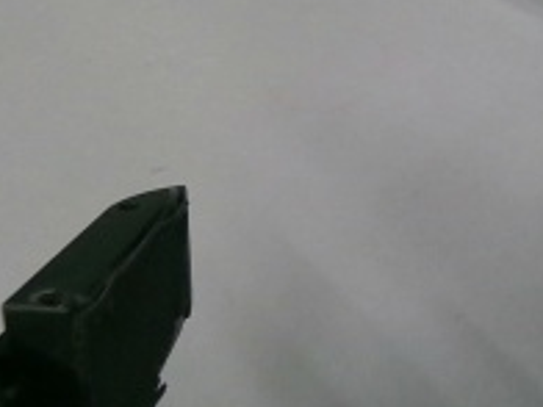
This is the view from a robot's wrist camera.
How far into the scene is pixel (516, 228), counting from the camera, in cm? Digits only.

13.9

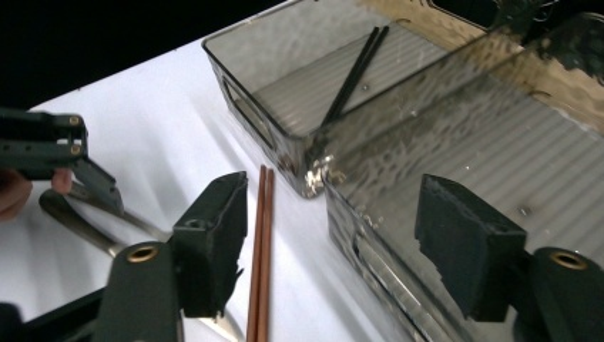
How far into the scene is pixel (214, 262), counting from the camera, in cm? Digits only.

6.9

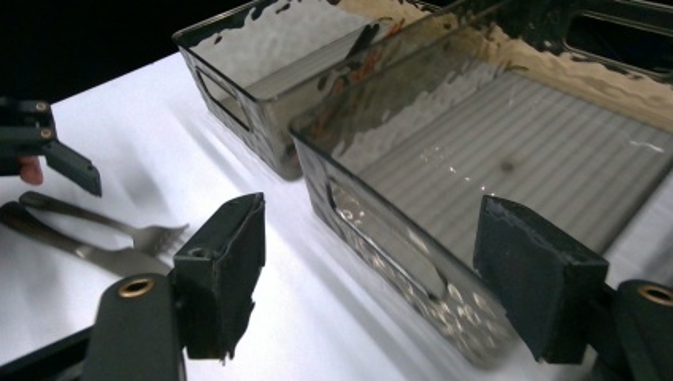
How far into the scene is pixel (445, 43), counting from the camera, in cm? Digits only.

24.9

